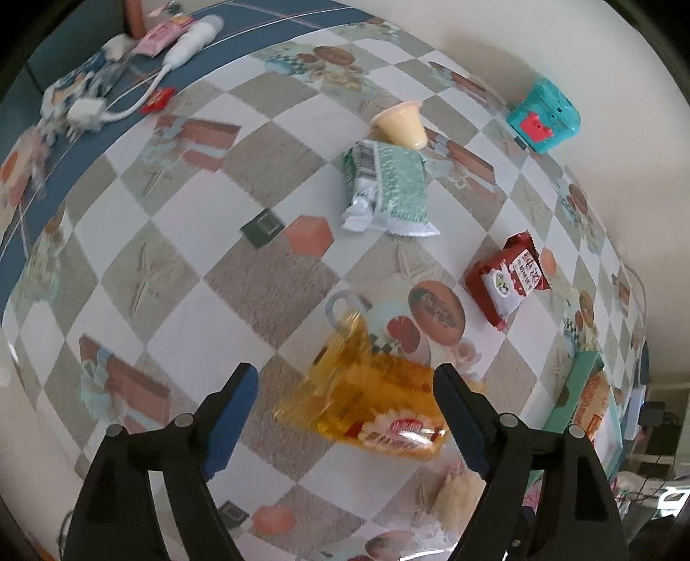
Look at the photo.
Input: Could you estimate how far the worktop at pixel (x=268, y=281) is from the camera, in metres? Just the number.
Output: 0.160
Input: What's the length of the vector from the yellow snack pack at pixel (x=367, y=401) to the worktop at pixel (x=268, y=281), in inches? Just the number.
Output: 3.6
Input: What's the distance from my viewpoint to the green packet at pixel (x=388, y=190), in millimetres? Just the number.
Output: 157
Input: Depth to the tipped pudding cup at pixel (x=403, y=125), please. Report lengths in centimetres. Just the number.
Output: 17.0
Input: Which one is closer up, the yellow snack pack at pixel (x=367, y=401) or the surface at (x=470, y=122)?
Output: yellow snack pack at pixel (x=367, y=401)
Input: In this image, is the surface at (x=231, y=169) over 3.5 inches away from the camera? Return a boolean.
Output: True
